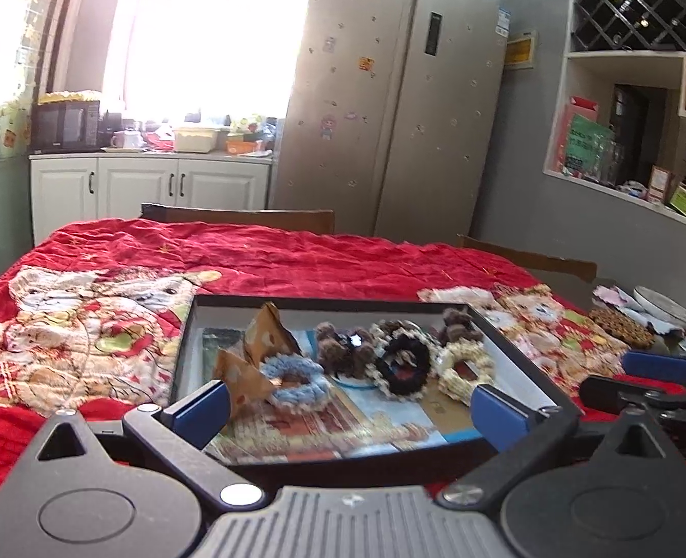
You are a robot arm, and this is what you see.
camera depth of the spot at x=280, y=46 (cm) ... 192.9
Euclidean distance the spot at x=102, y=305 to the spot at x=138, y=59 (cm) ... 219.5
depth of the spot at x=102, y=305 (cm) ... 38.2
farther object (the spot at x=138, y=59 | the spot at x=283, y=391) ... spot at x=138, y=59
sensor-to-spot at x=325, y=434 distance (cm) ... 26.5
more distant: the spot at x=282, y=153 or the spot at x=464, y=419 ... spot at x=282, y=153
